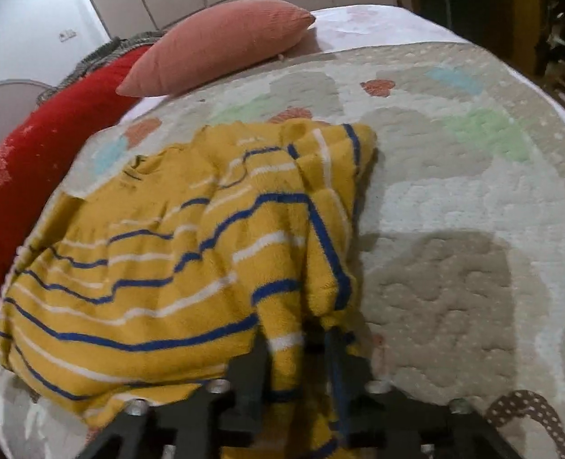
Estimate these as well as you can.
Operator: How much farther off is the point at column 386, row 89 than the point at column 236, row 223?
Robot: 5.8 inches
Operator: How much farther off is the point at column 254, row 102 than the point at column 460, row 303?
Robot: 8.9 inches
Operator: How much farther off is the point at column 253, row 70 than the point at column 273, row 83?
Robot: 2.9 inches
Operator: Tell me the distance between the point at column 253, row 70 and the point at column 236, row 223.
Robot: 16.7 inches
